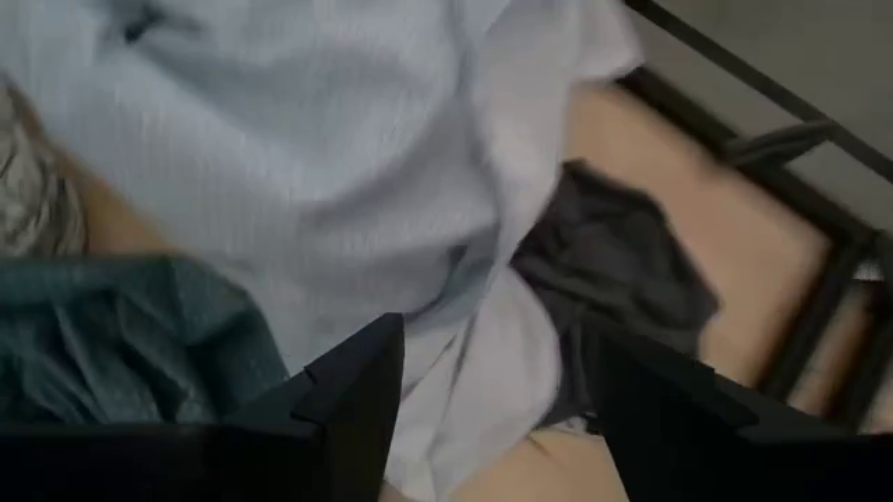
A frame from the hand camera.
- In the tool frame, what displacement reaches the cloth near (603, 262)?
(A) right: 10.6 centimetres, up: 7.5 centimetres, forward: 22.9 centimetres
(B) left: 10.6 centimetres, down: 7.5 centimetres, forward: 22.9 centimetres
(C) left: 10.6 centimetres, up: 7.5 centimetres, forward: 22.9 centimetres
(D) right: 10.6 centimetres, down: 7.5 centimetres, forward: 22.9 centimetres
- D
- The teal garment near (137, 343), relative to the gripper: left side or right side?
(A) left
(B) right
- A
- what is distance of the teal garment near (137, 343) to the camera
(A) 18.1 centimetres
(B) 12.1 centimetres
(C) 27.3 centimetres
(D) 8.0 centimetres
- C
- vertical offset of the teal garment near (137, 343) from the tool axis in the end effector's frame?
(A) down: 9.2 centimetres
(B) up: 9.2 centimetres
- A
